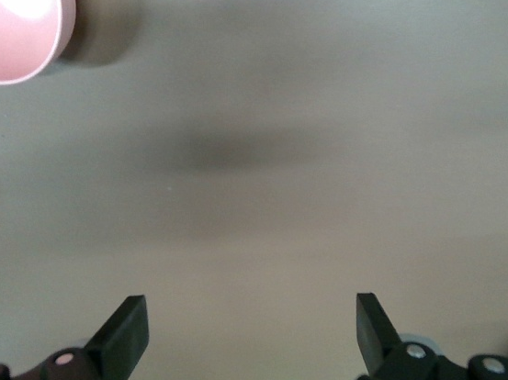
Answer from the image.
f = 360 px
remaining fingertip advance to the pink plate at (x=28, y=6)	16.0 cm
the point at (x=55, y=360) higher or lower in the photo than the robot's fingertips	Lower
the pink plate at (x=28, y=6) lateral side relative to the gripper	Left
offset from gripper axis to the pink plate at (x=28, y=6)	19.9 cm left, 18.1 cm up
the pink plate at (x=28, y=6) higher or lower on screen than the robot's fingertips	Higher
